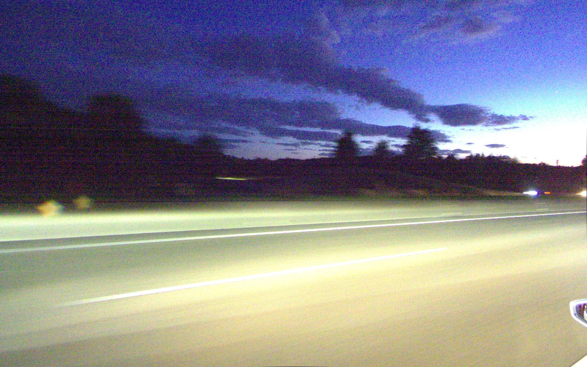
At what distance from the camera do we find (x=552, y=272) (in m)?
5.44

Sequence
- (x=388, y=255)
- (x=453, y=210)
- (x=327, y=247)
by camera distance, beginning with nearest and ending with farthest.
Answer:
1. (x=388, y=255)
2. (x=327, y=247)
3. (x=453, y=210)

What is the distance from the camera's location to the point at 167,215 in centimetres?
866

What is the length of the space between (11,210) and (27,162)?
1115 inches

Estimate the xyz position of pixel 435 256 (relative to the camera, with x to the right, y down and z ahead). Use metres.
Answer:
(2.94, 1.43, 6.35)

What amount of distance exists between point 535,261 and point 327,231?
5.06m

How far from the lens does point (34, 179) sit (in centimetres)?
2665

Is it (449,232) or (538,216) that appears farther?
(538,216)

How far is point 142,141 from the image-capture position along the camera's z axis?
120 ft

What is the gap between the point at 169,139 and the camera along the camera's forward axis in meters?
46.8

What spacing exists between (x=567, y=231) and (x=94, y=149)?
37.9 m

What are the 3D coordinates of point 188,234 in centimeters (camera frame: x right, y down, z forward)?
(-294, 128, 823)

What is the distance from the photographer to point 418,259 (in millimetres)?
6072

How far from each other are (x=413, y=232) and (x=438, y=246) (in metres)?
2.19

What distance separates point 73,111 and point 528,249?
48.7 metres

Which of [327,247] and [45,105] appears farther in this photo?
[45,105]

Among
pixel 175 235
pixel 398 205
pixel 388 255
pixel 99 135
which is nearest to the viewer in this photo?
pixel 388 255

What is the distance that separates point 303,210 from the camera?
11.1m

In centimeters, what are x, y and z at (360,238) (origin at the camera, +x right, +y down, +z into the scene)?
(178, 140, 833)

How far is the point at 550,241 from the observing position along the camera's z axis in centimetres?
840

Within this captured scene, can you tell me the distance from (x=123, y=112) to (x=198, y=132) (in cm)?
1372

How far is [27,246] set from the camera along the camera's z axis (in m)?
6.45
